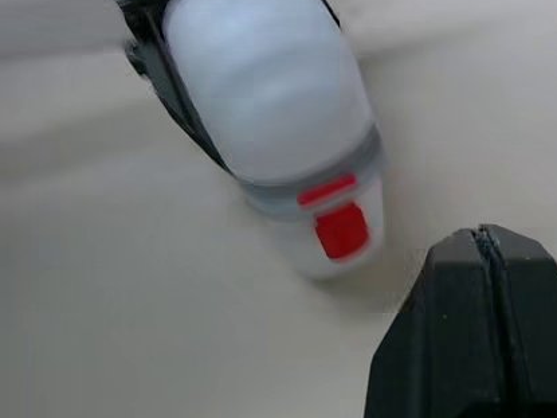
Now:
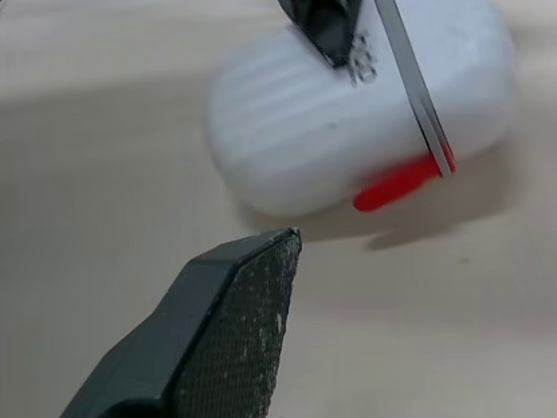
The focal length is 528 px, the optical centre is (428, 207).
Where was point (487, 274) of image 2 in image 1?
[352, 325]
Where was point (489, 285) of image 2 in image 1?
[353, 336]
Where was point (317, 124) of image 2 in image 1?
moved
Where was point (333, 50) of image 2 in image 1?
moved
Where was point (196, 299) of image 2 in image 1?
on the gripper
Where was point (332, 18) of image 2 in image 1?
moved
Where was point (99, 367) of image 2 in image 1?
on the gripper
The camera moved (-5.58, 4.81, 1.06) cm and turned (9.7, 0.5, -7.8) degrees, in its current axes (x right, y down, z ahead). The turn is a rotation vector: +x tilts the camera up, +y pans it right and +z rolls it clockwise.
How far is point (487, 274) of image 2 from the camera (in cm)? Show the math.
Same point in image 1: (352, 325)
Lens distortion: small
Corrected for the turn = (352, 325) rotated by (-9.7, -0.5, 7.8) degrees = (321, 411)
Shift in x = 321 - 487 = -166 px
Pixels from centre = 321 - 428 = -107 px
Depth = (focal length · move right - pixels from centre · move ahead) / shift = (528 · (-5.58) - (-107) · 1.06) / (-166) = (-2946.24 - (-113.42)) / (-166) = -2832.82 / (-166) = 17.1 cm
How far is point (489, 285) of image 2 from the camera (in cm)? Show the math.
Same point in image 1: (353, 336)
Lens distortion: small
Corrected for the turn = (353, 336) rotated by (-9.7, -0.5, 7.8) degrees = (320, 423)
Shift in x = 320 - 489 = -169 px
Pixels from centre = 320 - 428 = -108 px
Depth = (focal length · move right - pixels from centre · move ahead) / shift = (528 · (-5.58) - (-108) · 1.06) / (-169) = (-2946.24 - (-114.48)) / (-169) = -2831.76 / (-169) = 16.8 cm
